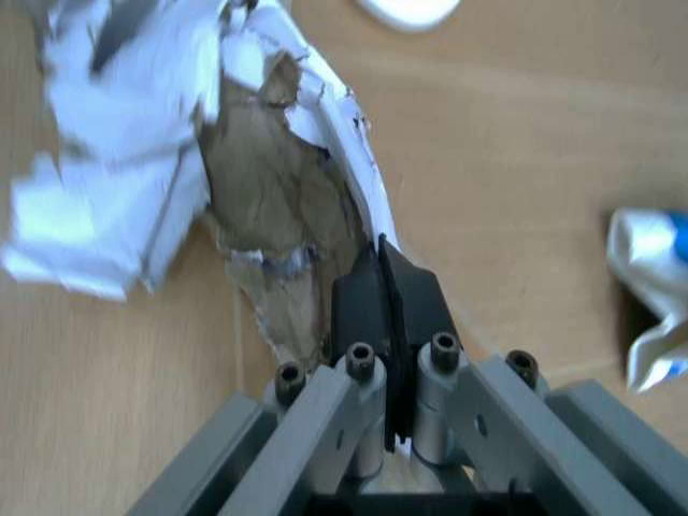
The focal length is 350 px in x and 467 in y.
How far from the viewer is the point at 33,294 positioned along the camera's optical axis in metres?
0.127

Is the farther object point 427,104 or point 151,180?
point 427,104

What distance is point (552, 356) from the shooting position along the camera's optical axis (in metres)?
0.185

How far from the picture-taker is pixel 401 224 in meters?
0.176

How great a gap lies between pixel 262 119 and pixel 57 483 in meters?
0.125

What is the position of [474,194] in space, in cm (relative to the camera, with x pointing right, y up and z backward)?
(7.5, 2.7, -19.2)

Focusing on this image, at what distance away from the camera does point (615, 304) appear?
0.671 ft

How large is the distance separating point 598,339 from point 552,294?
3.5 centimetres

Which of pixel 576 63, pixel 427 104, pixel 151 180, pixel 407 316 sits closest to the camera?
pixel 407 316

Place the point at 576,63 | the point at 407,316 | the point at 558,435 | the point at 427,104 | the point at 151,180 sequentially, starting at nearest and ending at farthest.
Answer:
the point at 558,435 < the point at 407,316 < the point at 151,180 < the point at 427,104 < the point at 576,63

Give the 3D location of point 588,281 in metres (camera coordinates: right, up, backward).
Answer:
(0.148, -0.010, -0.203)

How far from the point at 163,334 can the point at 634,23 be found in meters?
0.372

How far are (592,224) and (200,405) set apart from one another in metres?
0.234

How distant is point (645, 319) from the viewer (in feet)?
0.681

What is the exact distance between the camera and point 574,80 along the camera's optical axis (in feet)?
0.779

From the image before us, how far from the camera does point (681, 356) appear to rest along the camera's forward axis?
0.553 ft

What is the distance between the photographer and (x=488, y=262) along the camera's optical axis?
0.186 m

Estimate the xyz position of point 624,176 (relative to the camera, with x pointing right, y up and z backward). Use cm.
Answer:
(19.3, 4.2, -23.1)

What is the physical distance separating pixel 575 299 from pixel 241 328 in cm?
18.5

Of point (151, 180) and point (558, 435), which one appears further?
point (151, 180)

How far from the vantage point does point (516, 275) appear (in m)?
0.189

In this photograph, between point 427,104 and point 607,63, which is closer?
point 427,104

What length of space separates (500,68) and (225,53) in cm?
17.2
